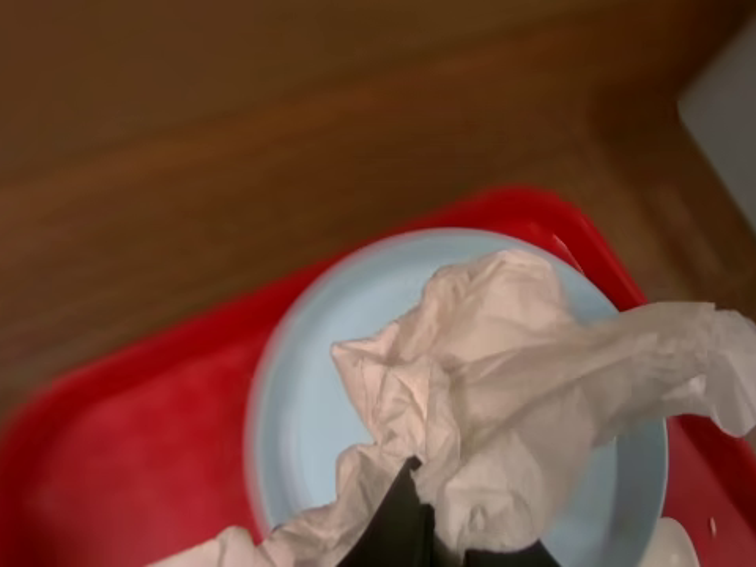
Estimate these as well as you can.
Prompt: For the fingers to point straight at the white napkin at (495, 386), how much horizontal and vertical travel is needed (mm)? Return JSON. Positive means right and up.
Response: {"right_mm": 8, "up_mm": 13}

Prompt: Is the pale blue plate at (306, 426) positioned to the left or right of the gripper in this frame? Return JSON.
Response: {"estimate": "left"}

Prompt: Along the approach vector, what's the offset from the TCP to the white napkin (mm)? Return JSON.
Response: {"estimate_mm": 7}

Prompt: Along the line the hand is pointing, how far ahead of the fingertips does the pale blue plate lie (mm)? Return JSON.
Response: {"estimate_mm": 92}

